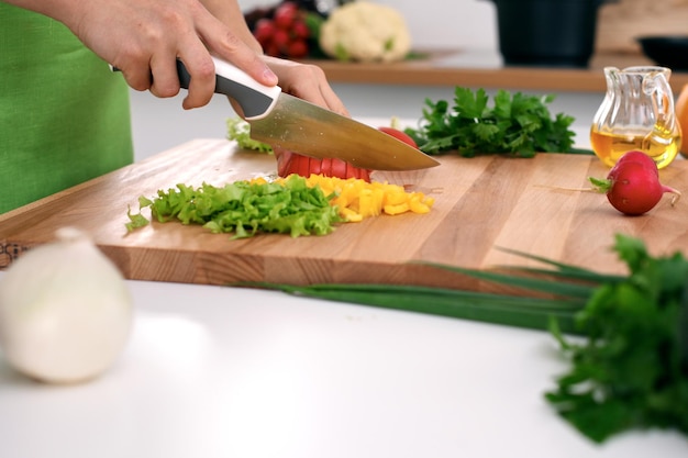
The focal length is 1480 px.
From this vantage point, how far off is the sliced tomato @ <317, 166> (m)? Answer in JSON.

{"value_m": 1.240}

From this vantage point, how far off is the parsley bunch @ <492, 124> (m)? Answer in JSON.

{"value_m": 1.405}

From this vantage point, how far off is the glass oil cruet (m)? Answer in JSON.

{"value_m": 1.333}

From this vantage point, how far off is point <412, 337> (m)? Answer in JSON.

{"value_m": 0.961}

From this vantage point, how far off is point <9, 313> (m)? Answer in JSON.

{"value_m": 0.860}

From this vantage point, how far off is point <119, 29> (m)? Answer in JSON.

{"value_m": 1.153}

